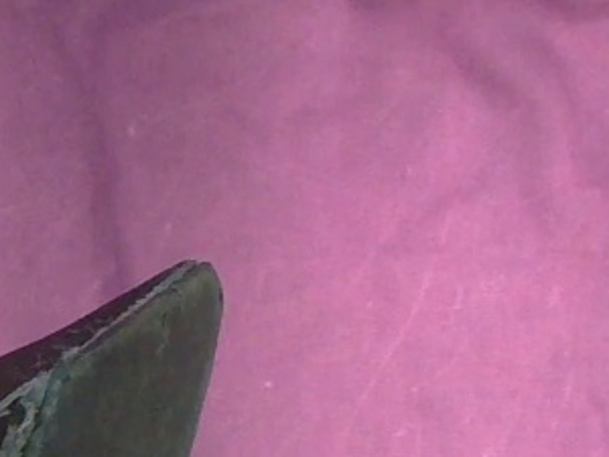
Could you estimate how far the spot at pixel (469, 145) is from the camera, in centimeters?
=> 26.9
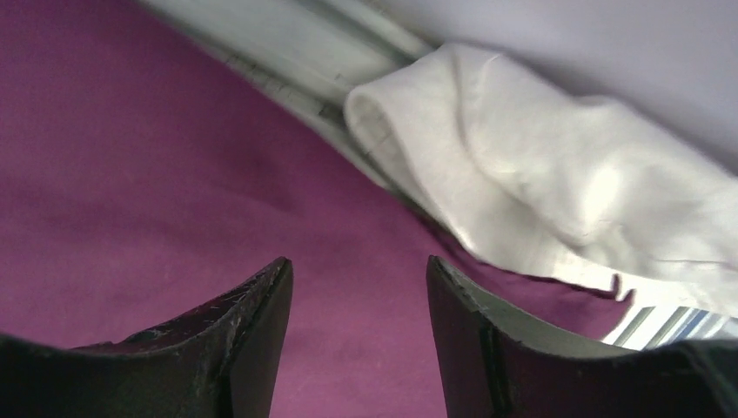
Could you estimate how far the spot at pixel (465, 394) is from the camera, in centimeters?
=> 9.3
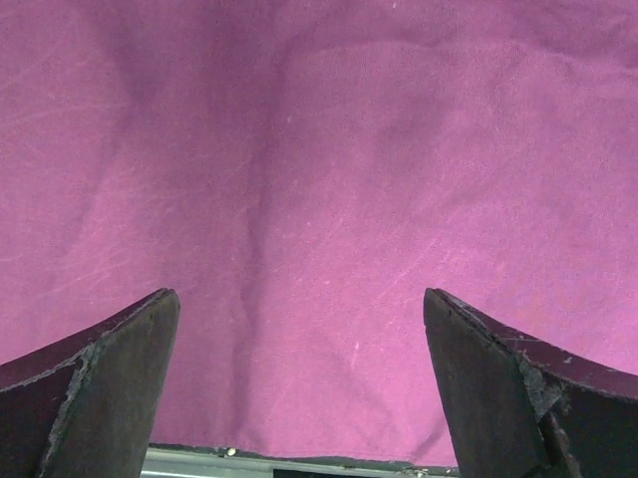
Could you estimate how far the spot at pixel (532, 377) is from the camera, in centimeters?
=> 8.1
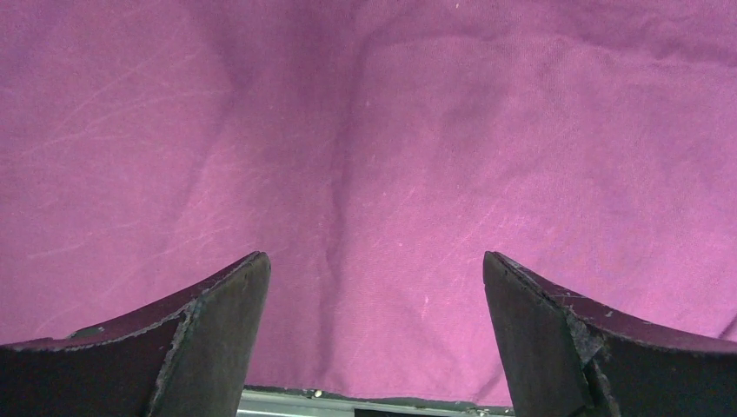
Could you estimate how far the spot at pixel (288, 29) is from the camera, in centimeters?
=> 18.2
